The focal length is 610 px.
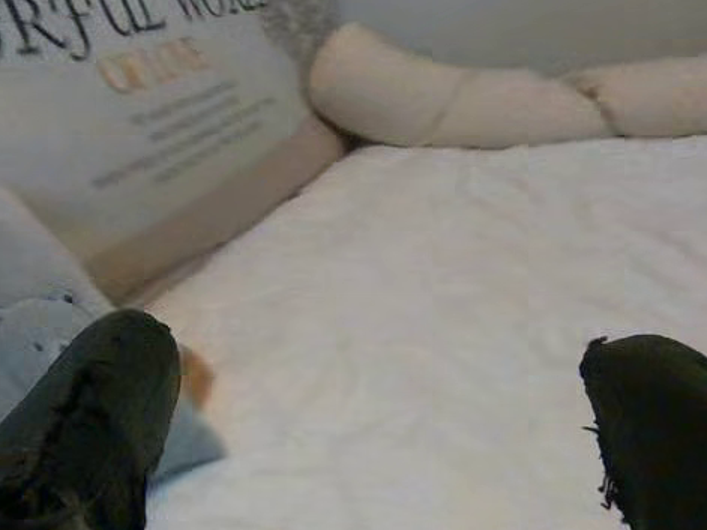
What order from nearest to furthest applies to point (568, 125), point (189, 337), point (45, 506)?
point (45, 506) → point (189, 337) → point (568, 125)

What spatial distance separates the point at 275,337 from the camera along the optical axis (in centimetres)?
54.0

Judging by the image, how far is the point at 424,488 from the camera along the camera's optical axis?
35.8cm

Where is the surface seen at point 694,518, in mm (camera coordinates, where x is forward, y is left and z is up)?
(71, -40, -30)

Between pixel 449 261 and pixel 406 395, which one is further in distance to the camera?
pixel 449 261

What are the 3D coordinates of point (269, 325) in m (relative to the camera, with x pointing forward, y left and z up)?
(0.563, 0.078, -0.056)

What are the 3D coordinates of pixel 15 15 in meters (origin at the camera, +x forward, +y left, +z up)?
(0.561, 0.310, 0.228)

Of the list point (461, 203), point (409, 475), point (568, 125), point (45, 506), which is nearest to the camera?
point (45, 506)

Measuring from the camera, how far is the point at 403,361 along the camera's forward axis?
0.483 m

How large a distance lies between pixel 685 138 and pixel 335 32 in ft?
1.912

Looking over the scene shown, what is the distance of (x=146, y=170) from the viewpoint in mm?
650

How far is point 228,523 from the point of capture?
1.135 ft

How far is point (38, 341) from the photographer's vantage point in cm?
34.1

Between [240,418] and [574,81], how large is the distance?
0.855 meters

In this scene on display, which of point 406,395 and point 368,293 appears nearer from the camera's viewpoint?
point 406,395

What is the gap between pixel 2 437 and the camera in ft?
0.208

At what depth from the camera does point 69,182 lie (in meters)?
0.561

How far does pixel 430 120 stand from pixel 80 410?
3.298ft

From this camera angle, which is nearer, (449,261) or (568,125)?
(449,261)

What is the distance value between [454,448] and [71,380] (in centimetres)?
34.6

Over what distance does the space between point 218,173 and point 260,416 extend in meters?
0.404

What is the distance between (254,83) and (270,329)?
458 millimetres

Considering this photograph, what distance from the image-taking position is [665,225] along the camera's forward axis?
66.2 cm
